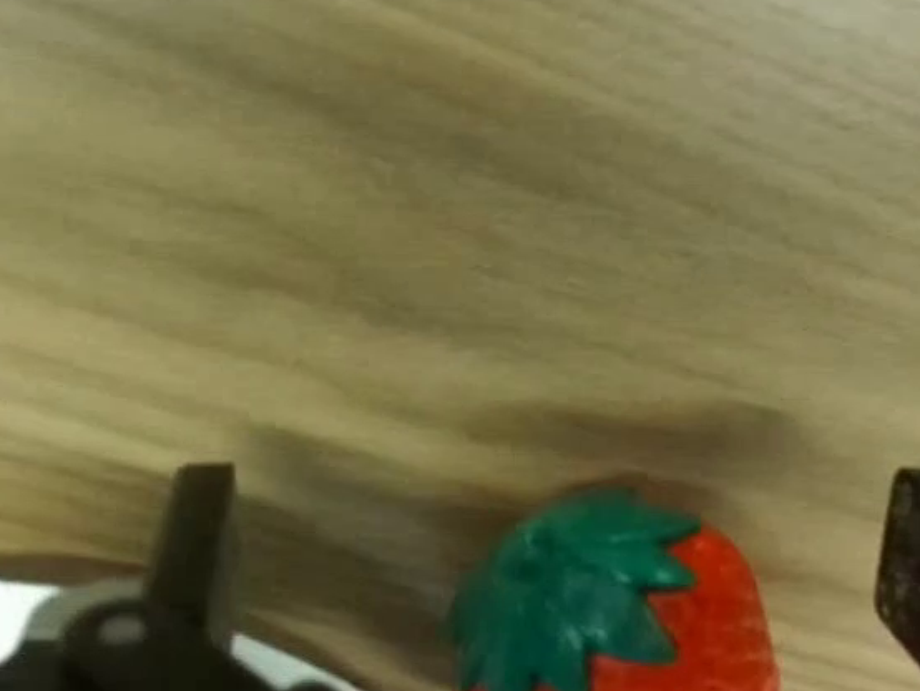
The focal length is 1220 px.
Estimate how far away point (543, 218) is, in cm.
17.5
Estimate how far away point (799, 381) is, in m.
0.185
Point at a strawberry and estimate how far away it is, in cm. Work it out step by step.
Location: (613, 638)
Edges: (452, 634), (768, 634)
Apparent size = 768 - 452 = 316 px
Physical size ≈ 4.5 cm
Depth = focal length * physical size / apparent size = 1220 * 4.5 / 316 = 17.4 cm
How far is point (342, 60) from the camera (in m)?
0.166
